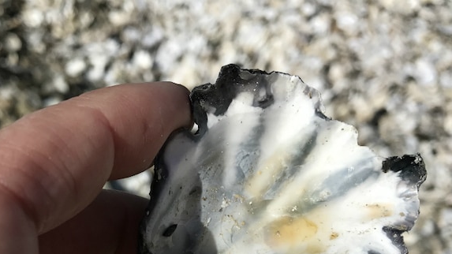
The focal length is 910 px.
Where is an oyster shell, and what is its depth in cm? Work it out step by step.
Location: (266, 199)
Opposite edges: (140, 244), (417, 155)
Apparent size = sqrt((417 - 140)^2 + (244 - 155)^2) = 291 px
True size ≈ 5.8 cm
Distance = focal length * true size / apparent size = 910 * 5.8 / 291 = 18.1 cm
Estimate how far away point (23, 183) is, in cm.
15.2
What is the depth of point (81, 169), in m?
0.165
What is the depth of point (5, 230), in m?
0.143
